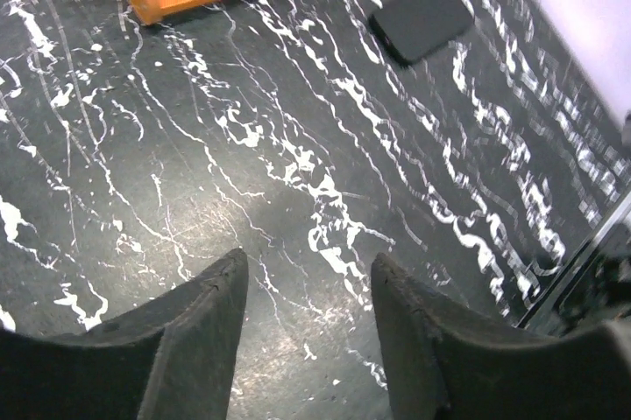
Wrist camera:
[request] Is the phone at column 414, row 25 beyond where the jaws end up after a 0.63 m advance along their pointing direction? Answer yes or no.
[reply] no
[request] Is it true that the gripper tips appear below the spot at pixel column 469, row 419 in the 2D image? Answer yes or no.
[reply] No.
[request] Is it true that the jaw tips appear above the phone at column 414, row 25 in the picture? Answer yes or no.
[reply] No.
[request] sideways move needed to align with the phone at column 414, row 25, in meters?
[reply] Just about 0.123 m to the right.
